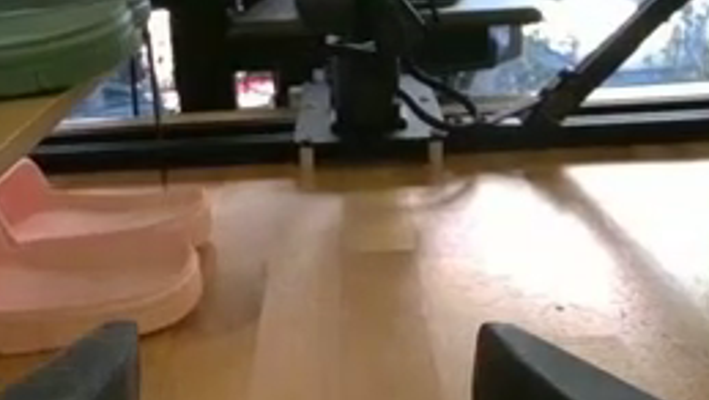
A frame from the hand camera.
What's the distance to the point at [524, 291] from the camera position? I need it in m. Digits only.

0.544

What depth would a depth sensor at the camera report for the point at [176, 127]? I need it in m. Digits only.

0.819

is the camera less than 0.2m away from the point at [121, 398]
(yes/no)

yes

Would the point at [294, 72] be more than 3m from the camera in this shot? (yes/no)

no

